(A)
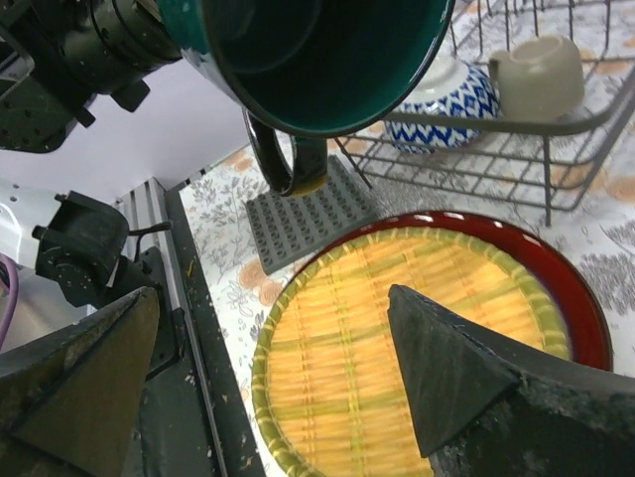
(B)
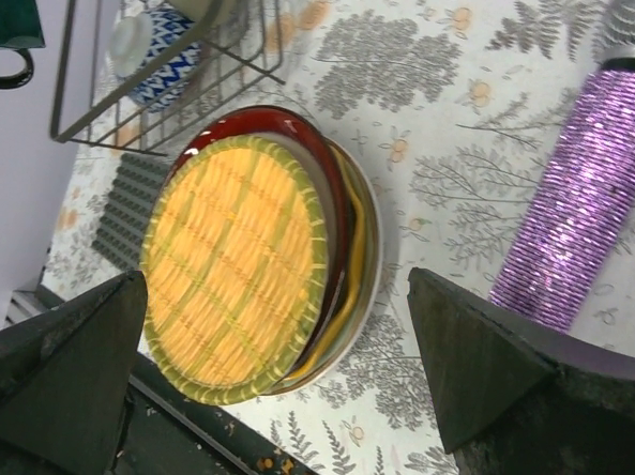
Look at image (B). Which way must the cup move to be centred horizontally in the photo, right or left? right
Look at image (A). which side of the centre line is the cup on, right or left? right
